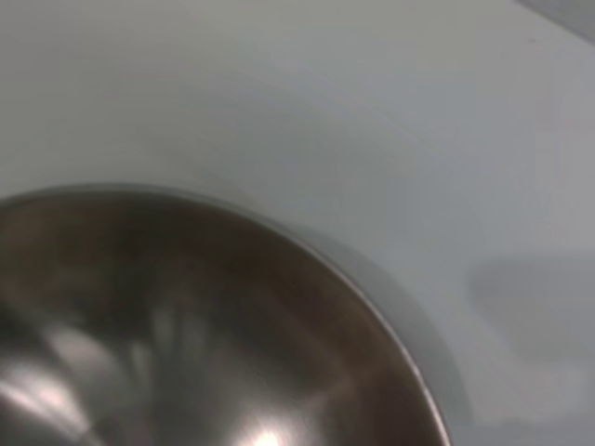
Input: Please report the distance between the lens and point <432, 264>.
a. 134 millimeters
b. 275 millimeters
Output: b
Input: Please report the distance between the lens and point <428, 336>.
a. 130 millimeters
b. 264 millimeters
c. 64 millimeters
d. 536 millimeters
Output: b
Input: Please report the distance between the lens and point <236, 118>.
a. 187 millimeters
b. 118 millimeters
c. 296 millimeters
Output: c
Input: Please report the distance between the lens and point <297, 157>.
a. 203 millimeters
b. 290 millimeters
Output: b
